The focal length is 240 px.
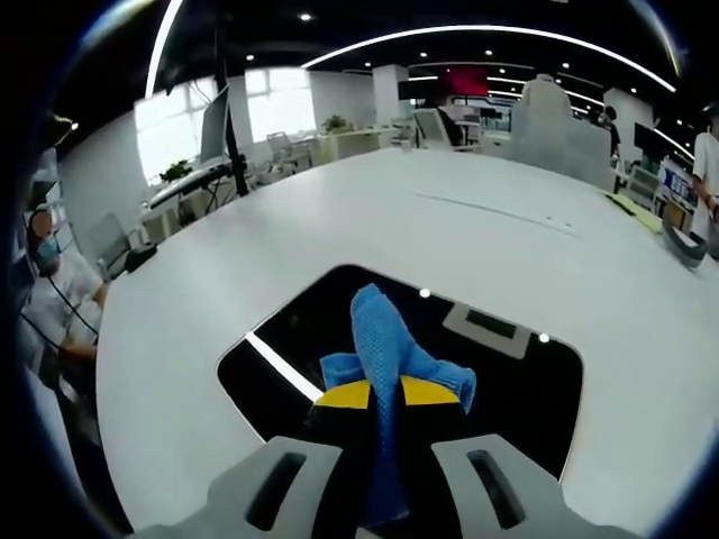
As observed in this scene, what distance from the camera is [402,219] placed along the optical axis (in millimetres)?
315

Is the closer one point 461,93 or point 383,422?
point 383,422

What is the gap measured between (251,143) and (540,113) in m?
4.867

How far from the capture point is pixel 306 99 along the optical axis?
13.582 feet

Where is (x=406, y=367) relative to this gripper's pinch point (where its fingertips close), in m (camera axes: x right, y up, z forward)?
(0.005, 0.009, -0.014)

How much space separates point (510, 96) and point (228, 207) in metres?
7.703

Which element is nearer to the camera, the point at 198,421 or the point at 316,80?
the point at 198,421

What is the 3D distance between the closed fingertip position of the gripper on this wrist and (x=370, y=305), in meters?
0.041

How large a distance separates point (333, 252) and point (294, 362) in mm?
145

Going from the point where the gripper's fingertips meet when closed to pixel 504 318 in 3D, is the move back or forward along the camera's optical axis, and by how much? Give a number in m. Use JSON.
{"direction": "forward", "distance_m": 0.034}

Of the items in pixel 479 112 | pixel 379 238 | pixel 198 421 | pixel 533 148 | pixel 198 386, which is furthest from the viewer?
pixel 479 112

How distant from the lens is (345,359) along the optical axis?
132mm

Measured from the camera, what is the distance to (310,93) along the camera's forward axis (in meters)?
4.139

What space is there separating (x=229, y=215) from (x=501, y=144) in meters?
2.517

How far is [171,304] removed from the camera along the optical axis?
0.691 feet

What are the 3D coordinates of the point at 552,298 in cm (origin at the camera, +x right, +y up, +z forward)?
(16.1, -2.0, 17.0)

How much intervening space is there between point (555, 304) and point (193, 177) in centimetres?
77.8

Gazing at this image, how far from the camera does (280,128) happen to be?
13.289 ft

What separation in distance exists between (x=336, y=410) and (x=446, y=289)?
0.147 meters

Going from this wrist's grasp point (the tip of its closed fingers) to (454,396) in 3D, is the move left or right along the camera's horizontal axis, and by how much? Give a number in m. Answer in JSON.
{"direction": "right", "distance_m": 0.020}

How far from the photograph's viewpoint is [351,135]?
320.3 centimetres

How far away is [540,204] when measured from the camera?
0.349 metres

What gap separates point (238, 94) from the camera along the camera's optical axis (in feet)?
9.981

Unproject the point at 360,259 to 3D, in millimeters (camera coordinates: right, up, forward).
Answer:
(-14, 17, 245)

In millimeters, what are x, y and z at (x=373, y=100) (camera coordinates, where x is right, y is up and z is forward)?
(-15, 5015, 5408)

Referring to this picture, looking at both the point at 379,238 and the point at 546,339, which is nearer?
the point at 546,339

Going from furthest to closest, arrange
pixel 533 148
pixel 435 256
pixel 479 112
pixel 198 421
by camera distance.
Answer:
pixel 479 112, pixel 533 148, pixel 435 256, pixel 198 421
